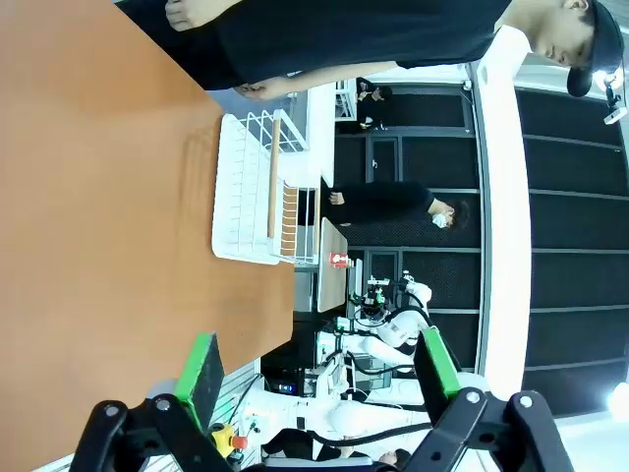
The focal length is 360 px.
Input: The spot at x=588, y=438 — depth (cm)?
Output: Approximately 340.2 cm
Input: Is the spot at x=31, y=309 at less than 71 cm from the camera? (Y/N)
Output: Y
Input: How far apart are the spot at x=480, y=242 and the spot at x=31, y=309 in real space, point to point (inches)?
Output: Approximately 205.6 in
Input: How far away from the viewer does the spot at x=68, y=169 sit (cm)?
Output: Approximately 33.8 cm
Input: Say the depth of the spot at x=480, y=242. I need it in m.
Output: Approximately 4.762 m
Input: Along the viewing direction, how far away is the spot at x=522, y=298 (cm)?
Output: Approximately 446.1 cm
